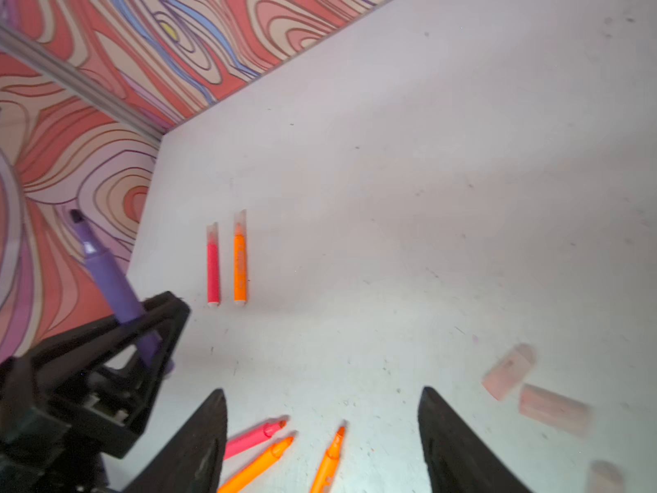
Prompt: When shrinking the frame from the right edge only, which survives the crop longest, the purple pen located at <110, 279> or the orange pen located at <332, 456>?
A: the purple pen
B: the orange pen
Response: A

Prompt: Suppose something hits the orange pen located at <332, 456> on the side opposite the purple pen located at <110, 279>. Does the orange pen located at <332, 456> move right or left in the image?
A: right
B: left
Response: B

